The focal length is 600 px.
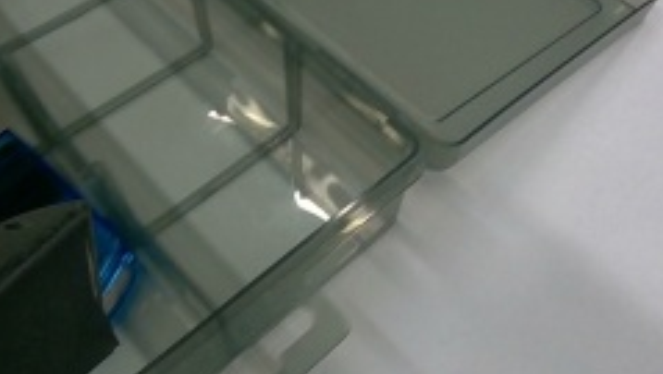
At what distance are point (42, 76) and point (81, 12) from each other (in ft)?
0.106

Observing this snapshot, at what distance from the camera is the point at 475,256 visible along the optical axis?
18.0cm

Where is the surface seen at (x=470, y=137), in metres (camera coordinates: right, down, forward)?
(0.045, -0.016, 0.196)

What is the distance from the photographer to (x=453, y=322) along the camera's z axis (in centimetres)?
16.9

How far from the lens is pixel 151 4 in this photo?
23.0cm

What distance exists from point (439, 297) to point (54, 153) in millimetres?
129

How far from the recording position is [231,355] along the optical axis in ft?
0.427

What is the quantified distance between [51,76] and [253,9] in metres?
0.085

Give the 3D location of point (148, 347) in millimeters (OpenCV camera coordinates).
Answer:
(-49, 43, 162)

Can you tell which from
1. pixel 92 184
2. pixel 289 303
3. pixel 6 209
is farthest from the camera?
pixel 92 184

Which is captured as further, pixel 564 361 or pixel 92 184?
pixel 92 184

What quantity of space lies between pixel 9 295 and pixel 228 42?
0.515 ft

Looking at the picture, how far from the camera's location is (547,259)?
0.180 m

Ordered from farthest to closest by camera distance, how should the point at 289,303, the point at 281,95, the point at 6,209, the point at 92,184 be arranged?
1. the point at 281,95
2. the point at 92,184
3. the point at 6,209
4. the point at 289,303

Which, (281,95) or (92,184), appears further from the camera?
(281,95)

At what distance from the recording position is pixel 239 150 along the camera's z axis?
0.645 feet

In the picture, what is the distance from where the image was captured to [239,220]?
0.184 meters

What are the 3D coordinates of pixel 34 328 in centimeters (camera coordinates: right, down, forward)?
(-3.5, 1.7, 7.1)

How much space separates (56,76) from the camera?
21.2 cm

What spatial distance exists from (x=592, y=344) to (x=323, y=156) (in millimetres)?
97

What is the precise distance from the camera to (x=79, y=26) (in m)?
0.225

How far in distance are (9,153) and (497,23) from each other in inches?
6.85
